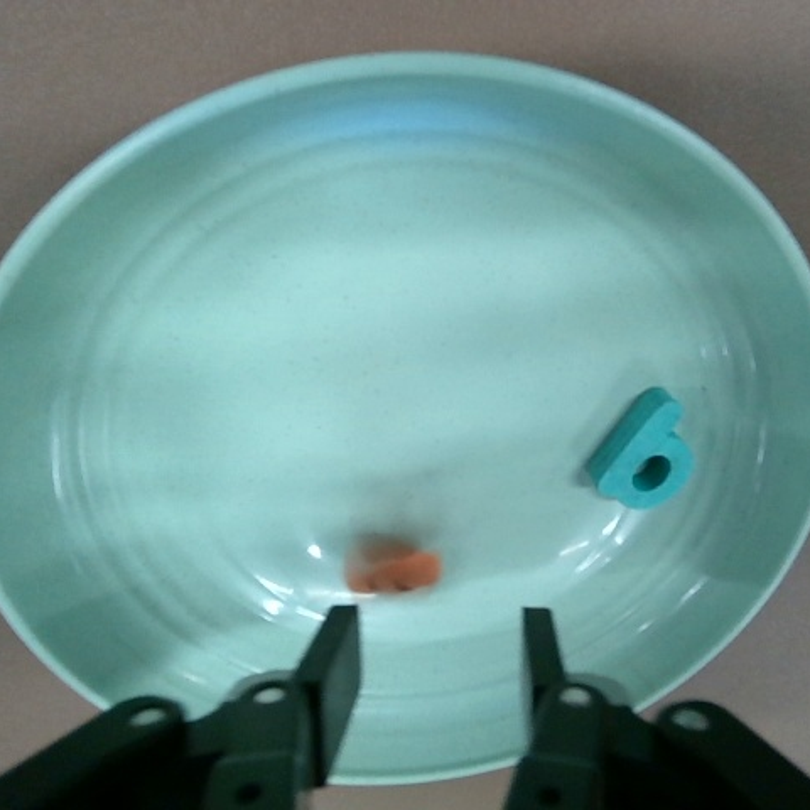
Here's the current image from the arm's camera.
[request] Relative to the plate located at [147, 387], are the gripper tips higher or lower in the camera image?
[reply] Lower.
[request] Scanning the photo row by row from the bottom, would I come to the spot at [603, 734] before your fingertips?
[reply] Yes.
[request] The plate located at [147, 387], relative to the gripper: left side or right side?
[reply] Left.
